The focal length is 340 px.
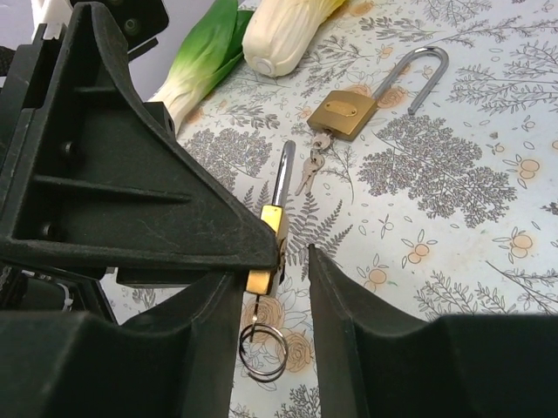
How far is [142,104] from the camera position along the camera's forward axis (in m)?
0.122

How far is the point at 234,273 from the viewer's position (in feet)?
0.392

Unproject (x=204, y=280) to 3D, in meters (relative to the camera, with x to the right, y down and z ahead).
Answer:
(-0.023, 0.021, 0.106)

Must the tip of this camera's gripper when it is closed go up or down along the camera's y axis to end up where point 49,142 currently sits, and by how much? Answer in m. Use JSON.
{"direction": "up", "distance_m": 0.042}

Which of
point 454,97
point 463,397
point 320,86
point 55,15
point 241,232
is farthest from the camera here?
point 320,86

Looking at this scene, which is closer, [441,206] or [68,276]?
[68,276]

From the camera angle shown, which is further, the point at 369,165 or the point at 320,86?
the point at 320,86

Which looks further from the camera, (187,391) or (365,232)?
(365,232)

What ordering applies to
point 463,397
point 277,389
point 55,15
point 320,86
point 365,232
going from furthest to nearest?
1. point 320,86
2. point 365,232
3. point 277,389
4. point 55,15
5. point 463,397

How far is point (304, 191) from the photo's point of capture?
1.059 feet

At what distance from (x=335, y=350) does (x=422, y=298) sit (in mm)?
167

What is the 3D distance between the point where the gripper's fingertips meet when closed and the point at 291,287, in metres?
0.136

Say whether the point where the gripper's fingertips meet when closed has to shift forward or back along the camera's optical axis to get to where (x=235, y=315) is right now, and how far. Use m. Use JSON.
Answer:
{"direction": "back", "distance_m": 0.026}

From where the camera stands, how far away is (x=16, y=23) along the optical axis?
1.593 ft

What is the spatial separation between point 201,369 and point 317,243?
22.0cm

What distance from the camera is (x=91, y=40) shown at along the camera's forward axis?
0.428 ft

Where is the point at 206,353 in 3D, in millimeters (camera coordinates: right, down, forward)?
(-17, 32, 78)

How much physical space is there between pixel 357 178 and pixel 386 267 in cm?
8.8

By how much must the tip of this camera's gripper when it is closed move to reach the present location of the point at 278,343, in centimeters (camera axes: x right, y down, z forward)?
(0.1, 8.0, 10.9)

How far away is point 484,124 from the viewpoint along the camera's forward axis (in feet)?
0.890

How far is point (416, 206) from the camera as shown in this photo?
26.3 cm

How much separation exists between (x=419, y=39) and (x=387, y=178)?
0.578 ft

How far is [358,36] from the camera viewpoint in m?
0.406

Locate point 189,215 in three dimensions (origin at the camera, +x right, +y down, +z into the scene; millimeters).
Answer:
(-30, 1, 116)

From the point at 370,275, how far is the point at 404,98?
0.178 metres

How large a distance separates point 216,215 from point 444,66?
0.299 meters

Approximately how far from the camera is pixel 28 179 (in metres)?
0.103
